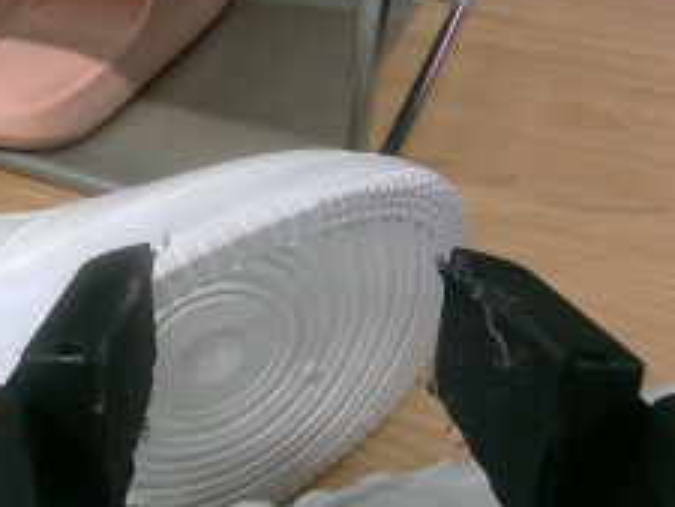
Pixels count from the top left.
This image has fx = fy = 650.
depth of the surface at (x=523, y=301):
8.9 centimetres
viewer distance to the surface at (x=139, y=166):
31.3 centimetres
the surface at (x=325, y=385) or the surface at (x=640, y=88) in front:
The surface at (x=325, y=385)
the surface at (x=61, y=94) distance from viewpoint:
30.7 centimetres
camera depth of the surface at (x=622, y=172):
34.2 centimetres
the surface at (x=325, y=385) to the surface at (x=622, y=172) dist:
22.0 centimetres
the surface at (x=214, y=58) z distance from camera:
38.9 centimetres
